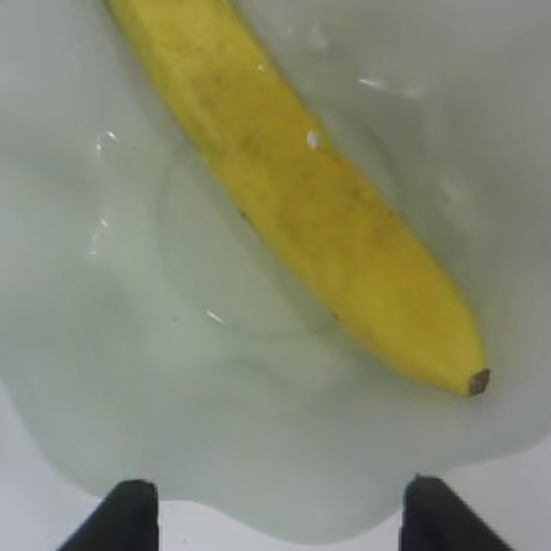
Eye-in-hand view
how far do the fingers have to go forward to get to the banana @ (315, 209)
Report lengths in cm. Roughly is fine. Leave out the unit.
15
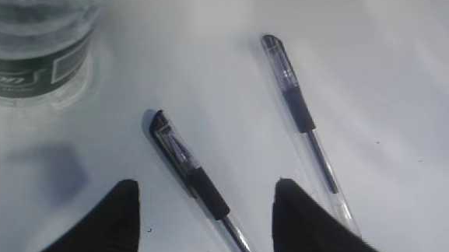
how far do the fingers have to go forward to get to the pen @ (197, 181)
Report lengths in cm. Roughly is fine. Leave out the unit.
8
